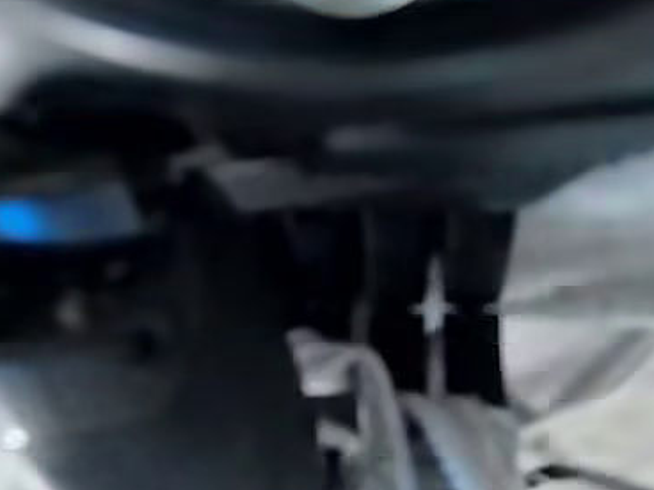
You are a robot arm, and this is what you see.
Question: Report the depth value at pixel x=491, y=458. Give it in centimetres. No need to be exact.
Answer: About 9 cm

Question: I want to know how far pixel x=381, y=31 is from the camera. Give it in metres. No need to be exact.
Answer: About 0.06 m

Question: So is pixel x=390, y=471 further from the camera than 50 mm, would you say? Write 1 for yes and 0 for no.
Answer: 1

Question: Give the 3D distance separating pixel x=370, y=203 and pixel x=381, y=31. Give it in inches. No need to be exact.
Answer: About 1 in

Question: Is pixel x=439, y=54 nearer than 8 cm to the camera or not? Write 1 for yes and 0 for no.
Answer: 1

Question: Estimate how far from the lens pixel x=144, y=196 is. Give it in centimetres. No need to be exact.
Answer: About 7 cm

